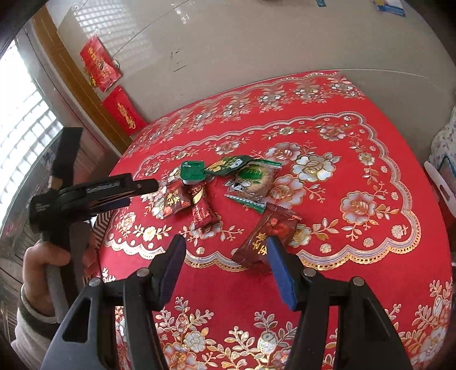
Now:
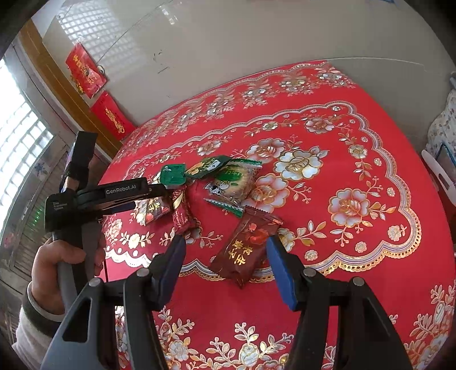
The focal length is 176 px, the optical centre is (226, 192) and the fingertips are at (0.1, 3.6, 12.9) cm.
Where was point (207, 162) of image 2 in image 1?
[228, 160]
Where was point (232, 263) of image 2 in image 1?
[256, 254]
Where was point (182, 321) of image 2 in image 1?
[200, 312]
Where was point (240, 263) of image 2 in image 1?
[264, 254]
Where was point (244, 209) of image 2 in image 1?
[265, 205]
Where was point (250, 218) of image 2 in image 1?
[271, 213]
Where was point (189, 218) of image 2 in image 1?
[210, 212]
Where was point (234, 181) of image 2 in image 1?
[256, 179]
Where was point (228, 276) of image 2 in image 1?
[251, 266]
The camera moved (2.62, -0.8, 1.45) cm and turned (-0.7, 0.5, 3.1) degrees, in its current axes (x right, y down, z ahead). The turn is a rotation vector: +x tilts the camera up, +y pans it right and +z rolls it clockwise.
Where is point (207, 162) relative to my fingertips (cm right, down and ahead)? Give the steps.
Match in image 1: (228, 160)
Lens distortion: small
Without the rotation = (228, 160) rotated by (0.7, -0.5, -3.1) degrees = (225, 158)
Parallax in x = 225 − 207 = 18 px
Pixels from centre = 225 − 226 = -1 px
Depth = (focal length × move right − pixels from centre × move ahead) ÷ parallax = (176 × 2.62 − (-1) × 1.45) ÷ 18 = (461.12 − (-1.45)) ÷ 18 = 462.57 ÷ 18 = 25.7 cm
Right of the camera = (x − centre x) × depth ÷ focal length = (207 − 226) × 25.7 ÷ 176 = -2.8 cm
Down from the camera = (y − centre y) × depth ÷ focal length = (162 − 192) × 25.7 ÷ 176 = -4.4 cm
Offset = (right, down, depth) − fingertips = (-2.8, -4.4, 25.7) − (0.1, 3.6, 12.9) = (-2.9, -8.0, 12.8) cm
If I closed now, would that point be between the fingertips? no
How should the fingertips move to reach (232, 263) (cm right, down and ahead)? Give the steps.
Match in image 1: (256, 254)
Lens distortion: small
Without the rotation = (256, 254) rotated by (0.7, -0.5, -3.1) degrees = (258, 250)
Parallax in x = 258 − 232 = 26 px
Pixels from centre = 258 − 226 = 32 px
Depth = (focal length × move right − pixels from centre × move ahead) ÷ parallax = (176 × 2.62 − 32 × 1.45) ÷ 26 = (461.12 − 46.4) ÷ 26 = 414.72 ÷ 26 = 16.0 cm
Right of the camera ≈ 0.7 cm
Down from the camera ≈ 6.9 cm
Offset = (right, down, depth) − fingertips = (0.7, 6.9, 16.0) − (0.1, 3.6, 12.9) = (0.6, 3.3, 3.1) cm
If I closed now, would that point be between the fingertips? no
